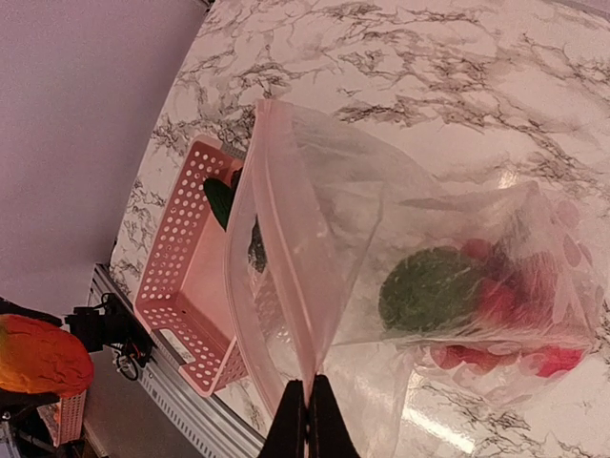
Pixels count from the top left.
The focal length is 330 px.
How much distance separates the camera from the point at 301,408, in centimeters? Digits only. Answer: 7.5
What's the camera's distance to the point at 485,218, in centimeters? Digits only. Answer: 30.9
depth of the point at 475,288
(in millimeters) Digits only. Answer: 287
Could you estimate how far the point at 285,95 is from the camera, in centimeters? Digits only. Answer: 46.5
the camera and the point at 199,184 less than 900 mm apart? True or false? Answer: True
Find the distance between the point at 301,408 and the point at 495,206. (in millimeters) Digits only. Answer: 315
